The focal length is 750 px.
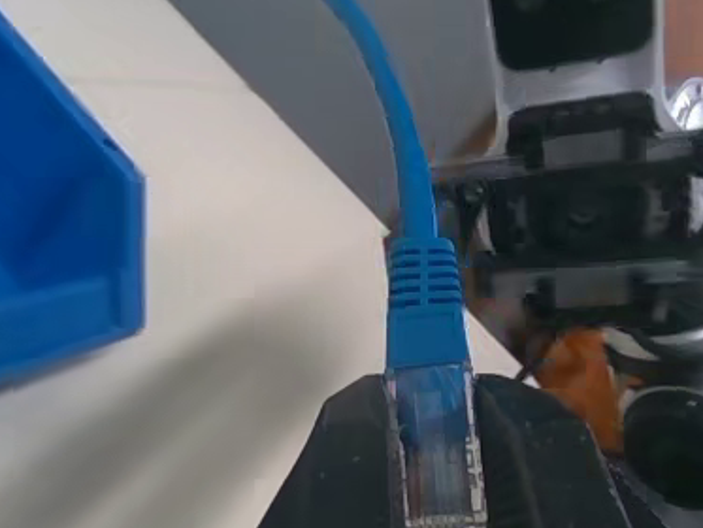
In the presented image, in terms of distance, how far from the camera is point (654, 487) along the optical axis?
33.7cm

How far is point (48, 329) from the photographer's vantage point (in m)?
0.265

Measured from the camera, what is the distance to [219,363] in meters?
0.373

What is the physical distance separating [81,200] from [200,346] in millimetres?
100

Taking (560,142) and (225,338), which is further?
(225,338)

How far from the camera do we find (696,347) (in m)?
0.312

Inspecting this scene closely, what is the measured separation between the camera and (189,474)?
0.307 m

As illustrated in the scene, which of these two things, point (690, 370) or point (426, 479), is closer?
point (426, 479)

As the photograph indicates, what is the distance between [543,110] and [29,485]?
207mm

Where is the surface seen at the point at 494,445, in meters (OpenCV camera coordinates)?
(0.016, 0.021, 0.082)

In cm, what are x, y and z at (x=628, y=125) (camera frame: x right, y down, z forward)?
(6.9, -3.4, 18.6)

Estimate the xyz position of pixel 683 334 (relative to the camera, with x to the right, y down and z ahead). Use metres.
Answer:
(0.140, 0.030, 0.309)

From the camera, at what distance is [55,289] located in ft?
0.885

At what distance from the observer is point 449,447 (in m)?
0.090

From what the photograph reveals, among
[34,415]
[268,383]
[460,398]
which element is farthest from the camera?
[268,383]

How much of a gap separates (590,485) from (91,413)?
26.3 centimetres

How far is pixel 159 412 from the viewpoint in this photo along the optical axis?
32.1cm

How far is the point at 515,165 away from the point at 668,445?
19.5cm

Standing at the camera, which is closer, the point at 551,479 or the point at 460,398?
the point at 551,479

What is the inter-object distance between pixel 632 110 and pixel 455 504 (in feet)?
0.443

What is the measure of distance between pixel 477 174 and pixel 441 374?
0.110 meters

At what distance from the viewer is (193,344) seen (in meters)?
0.370

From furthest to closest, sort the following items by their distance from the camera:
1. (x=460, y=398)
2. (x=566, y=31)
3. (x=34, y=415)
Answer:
(x=34, y=415)
(x=566, y=31)
(x=460, y=398)
